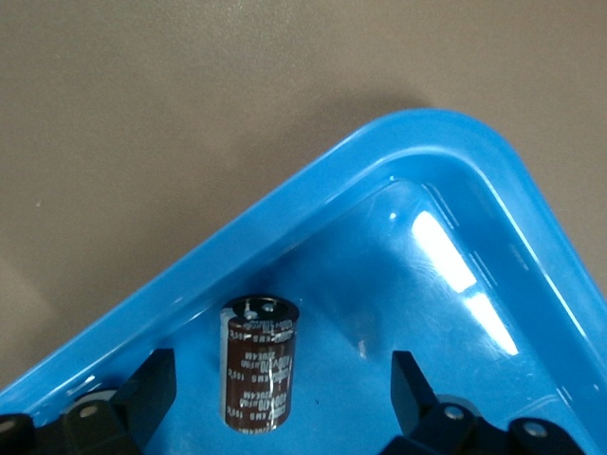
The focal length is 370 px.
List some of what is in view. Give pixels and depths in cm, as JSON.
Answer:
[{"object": "capacitor", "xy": [258, 364], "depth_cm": 13.3}]

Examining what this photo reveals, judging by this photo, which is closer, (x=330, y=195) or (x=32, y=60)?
(x=330, y=195)

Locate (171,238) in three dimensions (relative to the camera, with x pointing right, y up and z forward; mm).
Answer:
(-58, -3, 157)

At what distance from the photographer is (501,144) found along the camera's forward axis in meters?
0.11

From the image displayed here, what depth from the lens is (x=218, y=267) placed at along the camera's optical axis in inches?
4.89

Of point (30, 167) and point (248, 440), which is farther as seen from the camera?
point (248, 440)

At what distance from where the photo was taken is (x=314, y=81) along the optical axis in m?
0.14

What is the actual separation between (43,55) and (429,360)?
0.663 ft

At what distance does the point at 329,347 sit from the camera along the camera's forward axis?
6.38 inches

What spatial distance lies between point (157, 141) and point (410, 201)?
10.4 centimetres

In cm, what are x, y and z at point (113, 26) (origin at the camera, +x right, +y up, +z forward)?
(-7.4, 7.9, 13.9)

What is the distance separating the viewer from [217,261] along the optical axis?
12.4 centimetres

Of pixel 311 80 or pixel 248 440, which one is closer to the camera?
pixel 311 80

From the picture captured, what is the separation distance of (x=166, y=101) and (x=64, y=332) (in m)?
0.12

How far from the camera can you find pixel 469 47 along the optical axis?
134mm

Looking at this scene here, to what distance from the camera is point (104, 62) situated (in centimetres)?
14.2

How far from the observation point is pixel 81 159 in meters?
0.15

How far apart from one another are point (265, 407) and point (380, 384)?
0.183ft
